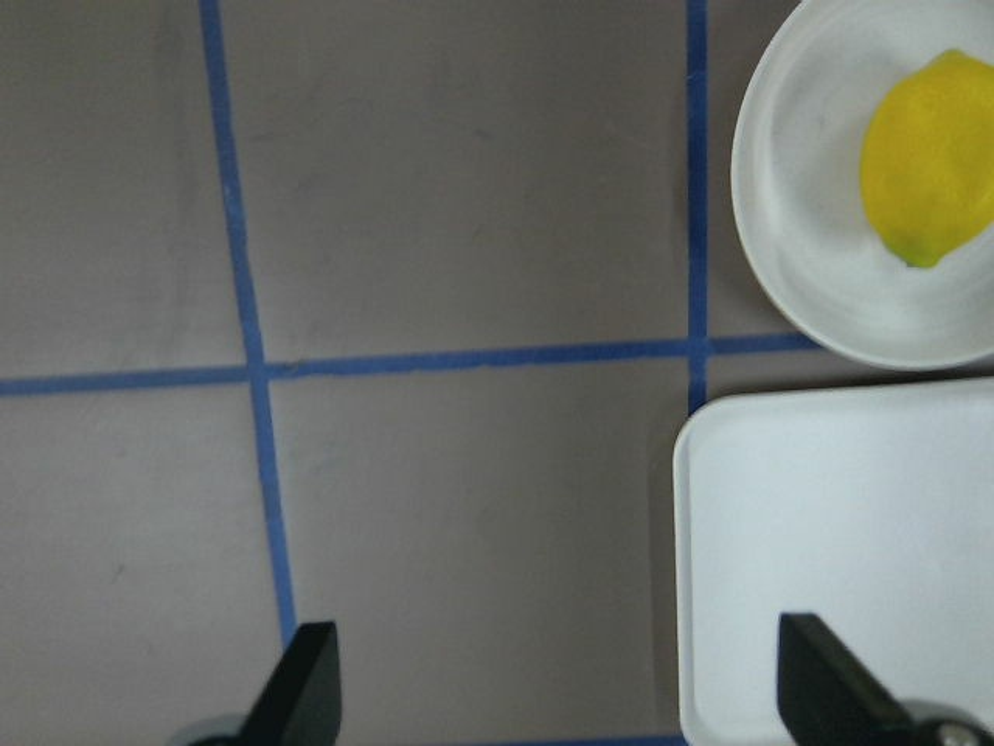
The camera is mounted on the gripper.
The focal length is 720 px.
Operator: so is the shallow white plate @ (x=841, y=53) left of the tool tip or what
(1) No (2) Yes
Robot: 1
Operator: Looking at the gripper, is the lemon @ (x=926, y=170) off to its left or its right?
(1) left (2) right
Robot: 2
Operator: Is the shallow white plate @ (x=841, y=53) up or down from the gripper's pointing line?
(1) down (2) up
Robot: 2
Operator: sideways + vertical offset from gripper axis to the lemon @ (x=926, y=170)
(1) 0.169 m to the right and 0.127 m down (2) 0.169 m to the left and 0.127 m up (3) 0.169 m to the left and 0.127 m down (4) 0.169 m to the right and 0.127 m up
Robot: 4
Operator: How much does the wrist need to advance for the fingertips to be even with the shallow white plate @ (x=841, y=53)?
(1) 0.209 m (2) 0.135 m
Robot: 1
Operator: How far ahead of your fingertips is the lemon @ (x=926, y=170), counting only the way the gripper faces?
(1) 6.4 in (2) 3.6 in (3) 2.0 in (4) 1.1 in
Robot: 1
